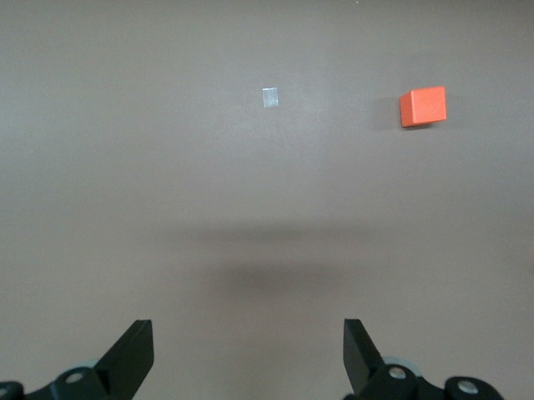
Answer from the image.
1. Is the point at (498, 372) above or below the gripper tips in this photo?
below
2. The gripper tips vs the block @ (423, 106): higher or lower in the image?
lower
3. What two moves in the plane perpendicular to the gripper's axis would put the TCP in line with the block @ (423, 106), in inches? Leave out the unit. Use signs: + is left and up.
[-9.4, 7.1]
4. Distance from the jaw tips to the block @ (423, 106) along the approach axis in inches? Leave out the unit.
13.1
